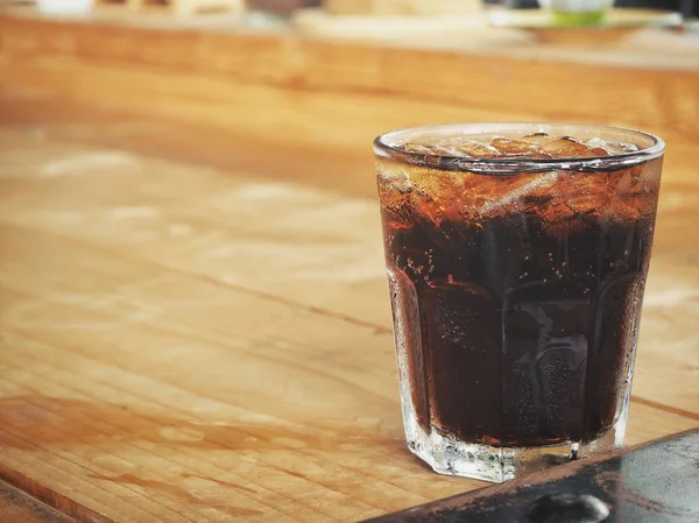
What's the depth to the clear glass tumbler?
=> 533 millimetres
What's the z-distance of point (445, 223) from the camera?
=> 535 millimetres
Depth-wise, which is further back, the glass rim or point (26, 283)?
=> point (26, 283)
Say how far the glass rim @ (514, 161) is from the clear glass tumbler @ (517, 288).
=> 40 millimetres
